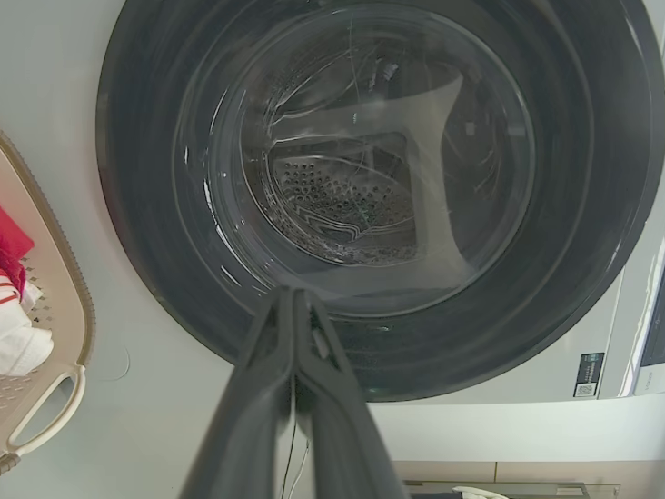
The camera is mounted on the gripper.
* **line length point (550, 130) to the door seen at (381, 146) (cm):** 15
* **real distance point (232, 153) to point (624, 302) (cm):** 41
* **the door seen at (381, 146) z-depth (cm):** 44
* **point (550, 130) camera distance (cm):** 38
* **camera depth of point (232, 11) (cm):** 34
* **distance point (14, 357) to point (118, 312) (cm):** 14
